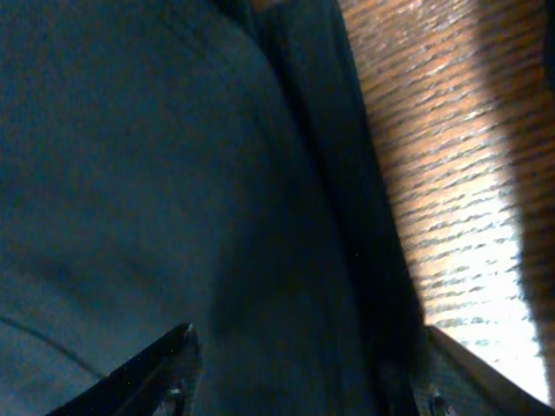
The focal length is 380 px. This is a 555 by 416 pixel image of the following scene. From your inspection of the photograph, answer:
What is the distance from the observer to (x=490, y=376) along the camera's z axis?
63mm

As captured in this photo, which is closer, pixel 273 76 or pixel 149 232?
pixel 273 76

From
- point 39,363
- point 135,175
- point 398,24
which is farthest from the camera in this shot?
point 39,363

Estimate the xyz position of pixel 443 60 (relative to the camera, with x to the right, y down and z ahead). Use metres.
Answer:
(0.035, -0.031, 0.076)

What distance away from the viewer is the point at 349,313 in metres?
0.097

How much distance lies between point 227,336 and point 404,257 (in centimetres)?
5.6

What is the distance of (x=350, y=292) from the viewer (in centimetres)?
9.5

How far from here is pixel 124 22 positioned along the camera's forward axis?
0.088 meters

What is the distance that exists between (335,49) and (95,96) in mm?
60

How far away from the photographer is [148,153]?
0.098 meters

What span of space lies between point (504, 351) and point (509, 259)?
0.085 ft

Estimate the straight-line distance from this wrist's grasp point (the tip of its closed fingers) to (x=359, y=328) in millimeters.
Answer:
15

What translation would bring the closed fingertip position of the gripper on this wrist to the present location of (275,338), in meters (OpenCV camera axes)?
(-0.007, 0.002, 0.012)

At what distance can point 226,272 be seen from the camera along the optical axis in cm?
10.3

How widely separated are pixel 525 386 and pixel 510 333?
0.055ft

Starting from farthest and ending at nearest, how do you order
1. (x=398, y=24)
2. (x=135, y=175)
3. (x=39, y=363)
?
(x=39, y=363), (x=135, y=175), (x=398, y=24)

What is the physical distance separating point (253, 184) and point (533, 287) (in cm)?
7.2

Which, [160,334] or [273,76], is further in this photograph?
[160,334]

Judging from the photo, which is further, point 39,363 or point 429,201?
point 39,363

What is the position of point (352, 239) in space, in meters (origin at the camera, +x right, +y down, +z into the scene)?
(0.018, 0.008, 0.091)

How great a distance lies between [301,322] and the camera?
10.2cm

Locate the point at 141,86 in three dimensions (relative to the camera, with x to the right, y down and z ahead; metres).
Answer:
(-0.032, -0.029, 0.092)

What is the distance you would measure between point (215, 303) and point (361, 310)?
4.1cm

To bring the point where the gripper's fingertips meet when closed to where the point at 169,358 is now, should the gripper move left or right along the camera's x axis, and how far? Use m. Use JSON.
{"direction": "left", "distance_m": 0.029}

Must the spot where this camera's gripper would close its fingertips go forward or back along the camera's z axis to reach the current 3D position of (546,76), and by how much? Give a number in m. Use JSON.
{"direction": "back", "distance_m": 0.026}

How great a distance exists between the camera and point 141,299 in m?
0.114

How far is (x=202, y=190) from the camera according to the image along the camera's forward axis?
0.097 m
